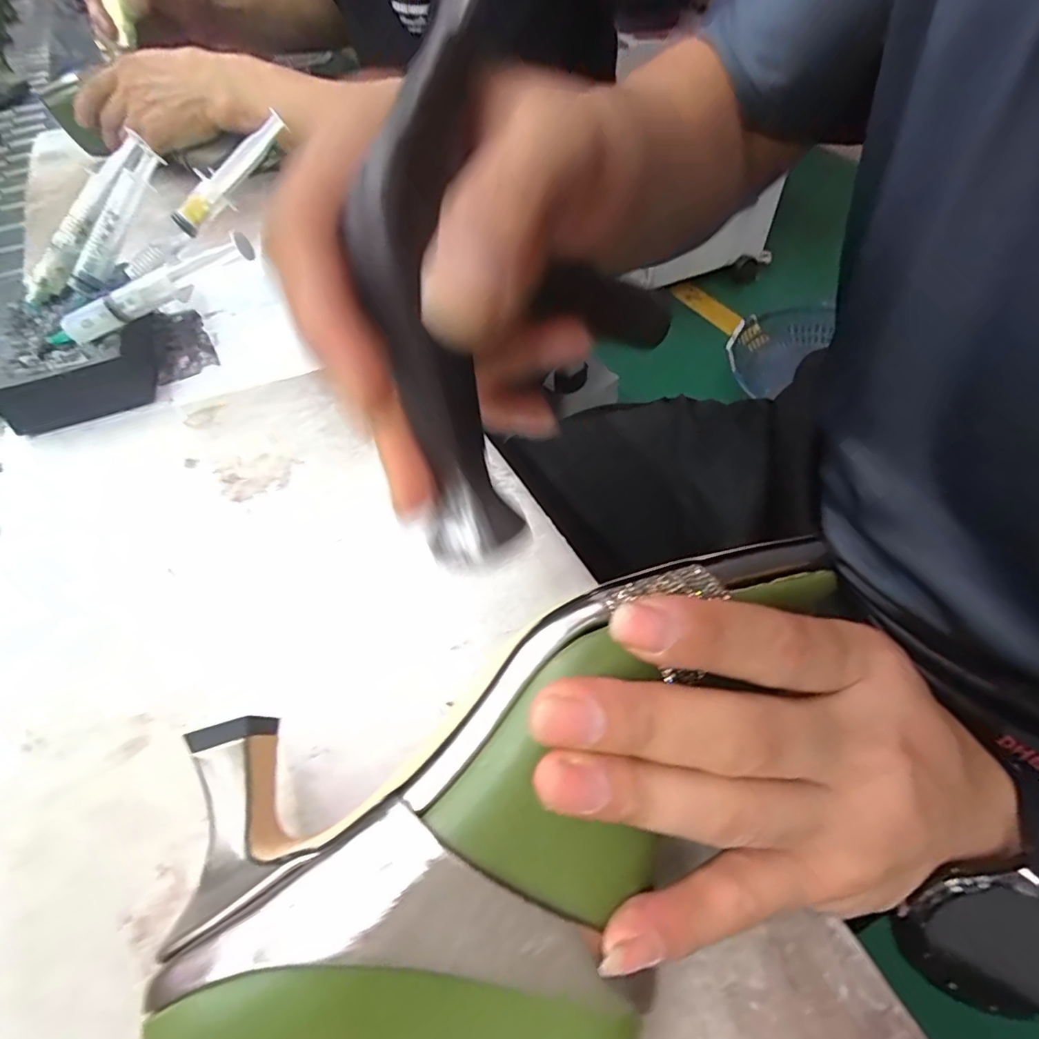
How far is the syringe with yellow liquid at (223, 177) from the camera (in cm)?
33.6
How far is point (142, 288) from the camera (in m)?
0.304
